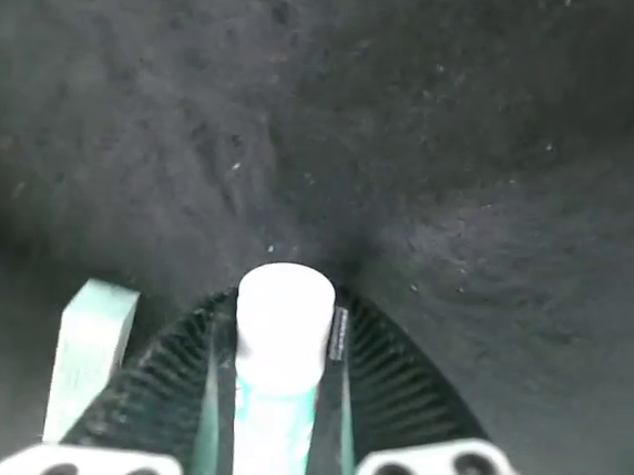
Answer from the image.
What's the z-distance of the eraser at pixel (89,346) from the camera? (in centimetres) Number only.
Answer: 14.7
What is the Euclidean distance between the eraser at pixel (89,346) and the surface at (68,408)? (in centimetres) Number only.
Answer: 2.9
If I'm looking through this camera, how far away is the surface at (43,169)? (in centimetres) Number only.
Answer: 13.4
